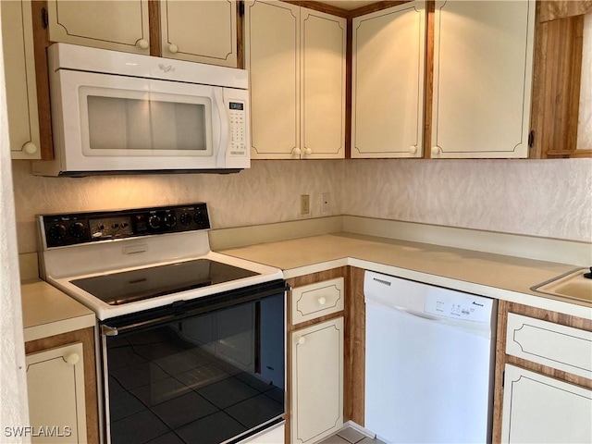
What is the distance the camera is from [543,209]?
215 centimetres

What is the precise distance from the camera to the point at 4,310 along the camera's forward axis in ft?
3.36

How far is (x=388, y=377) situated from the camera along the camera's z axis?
2.12 meters

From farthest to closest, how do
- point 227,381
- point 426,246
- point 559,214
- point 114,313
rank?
point 426,246, point 559,214, point 227,381, point 114,313

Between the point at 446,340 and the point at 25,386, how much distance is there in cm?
144

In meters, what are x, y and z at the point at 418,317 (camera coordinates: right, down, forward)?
(0.50, 0.39, 1.97)

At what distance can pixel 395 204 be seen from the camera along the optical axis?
107 inches

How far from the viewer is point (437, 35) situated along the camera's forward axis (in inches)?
84.0

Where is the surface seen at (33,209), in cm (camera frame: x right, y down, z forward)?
(-101, -5, 186)

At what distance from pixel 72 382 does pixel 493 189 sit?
1942 mm

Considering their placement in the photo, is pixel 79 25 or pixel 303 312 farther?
pixel 303 312

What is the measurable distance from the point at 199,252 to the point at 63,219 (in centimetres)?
62

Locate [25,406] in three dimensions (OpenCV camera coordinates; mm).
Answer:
(-613, 418, 1095)

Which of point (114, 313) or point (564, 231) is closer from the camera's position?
point (114, 313)

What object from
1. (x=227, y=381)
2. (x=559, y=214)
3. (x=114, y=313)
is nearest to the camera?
(x=114, y=313)

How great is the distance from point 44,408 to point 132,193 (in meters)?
0.97

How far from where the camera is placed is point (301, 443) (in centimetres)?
213

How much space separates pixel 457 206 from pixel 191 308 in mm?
1474

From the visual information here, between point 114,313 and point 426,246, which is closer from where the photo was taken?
point 114,313

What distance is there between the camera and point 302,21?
2303mm

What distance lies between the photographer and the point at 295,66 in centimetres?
229

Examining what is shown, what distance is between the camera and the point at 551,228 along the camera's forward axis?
2.14 metres

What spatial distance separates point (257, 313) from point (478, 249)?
1.17 m
